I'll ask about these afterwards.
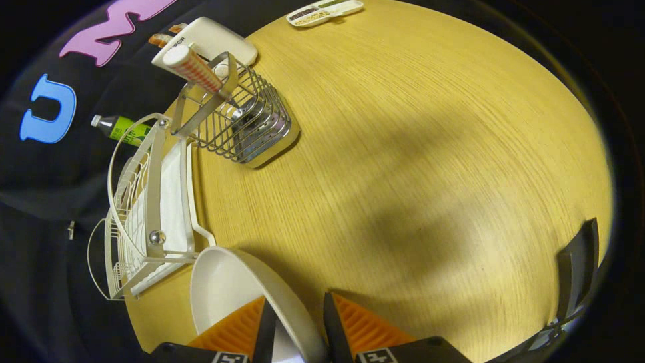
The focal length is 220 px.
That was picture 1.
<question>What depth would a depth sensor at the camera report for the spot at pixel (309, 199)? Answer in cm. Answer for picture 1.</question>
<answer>17.3</answer>
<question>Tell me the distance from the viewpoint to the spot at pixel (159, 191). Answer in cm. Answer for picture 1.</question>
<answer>19.2</answer>
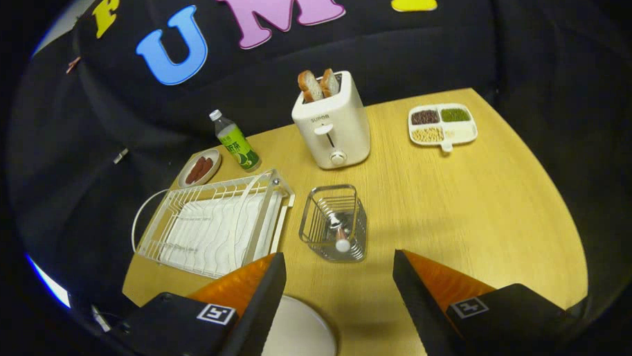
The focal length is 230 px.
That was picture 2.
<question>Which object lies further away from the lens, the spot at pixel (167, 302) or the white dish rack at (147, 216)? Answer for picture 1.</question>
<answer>spot at pixel (167, 302)</answer>
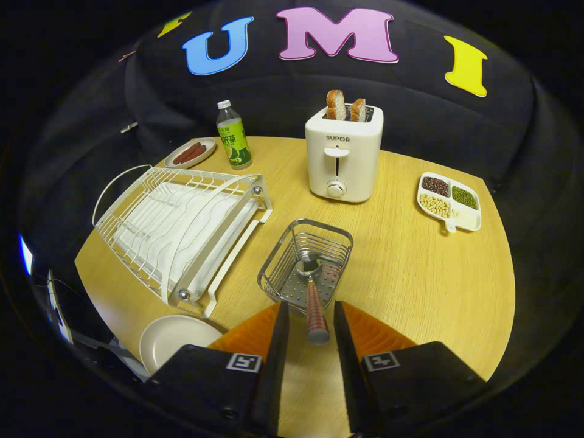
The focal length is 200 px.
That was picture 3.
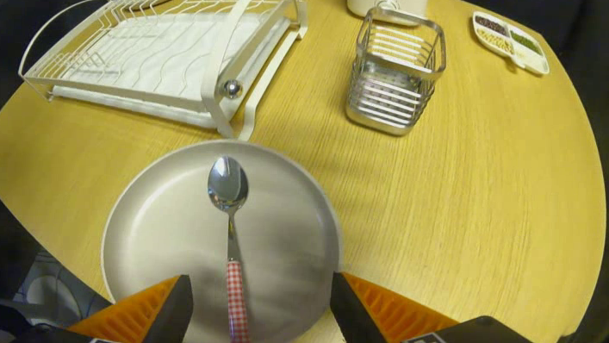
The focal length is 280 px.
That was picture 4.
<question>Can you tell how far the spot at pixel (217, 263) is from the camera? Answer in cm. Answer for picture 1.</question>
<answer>17.4</answer>
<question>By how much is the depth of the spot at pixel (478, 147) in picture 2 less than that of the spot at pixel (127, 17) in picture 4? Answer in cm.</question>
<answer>6.1</answer>
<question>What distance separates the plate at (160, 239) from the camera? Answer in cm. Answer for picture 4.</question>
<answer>21.1</answer>
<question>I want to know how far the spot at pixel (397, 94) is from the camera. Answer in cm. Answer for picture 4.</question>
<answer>22.6</answer>
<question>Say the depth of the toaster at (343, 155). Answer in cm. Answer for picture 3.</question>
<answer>27.4</answer>
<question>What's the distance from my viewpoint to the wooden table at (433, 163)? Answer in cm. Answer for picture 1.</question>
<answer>13.7</answer>
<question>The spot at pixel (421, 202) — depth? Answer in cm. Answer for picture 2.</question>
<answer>34.4</answer>
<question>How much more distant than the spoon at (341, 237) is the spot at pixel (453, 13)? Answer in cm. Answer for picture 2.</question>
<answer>16.0</answer>
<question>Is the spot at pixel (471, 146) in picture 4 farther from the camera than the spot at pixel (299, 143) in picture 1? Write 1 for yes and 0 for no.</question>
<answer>1</answer>
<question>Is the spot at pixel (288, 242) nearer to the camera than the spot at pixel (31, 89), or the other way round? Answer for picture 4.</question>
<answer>spot at pixel (288, 242)</answer>
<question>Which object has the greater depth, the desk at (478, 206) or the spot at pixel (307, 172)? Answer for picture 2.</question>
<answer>spot at pixel (307, 172)</answer>
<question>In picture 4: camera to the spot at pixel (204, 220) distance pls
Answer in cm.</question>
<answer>22.2</answer>
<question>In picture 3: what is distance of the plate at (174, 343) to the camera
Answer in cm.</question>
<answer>19.4</answer>
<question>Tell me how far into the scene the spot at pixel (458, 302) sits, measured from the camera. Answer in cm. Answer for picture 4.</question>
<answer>18.6</answer>
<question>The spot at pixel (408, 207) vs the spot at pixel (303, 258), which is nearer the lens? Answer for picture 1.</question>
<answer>spot at pixel (408, 207)</answer>
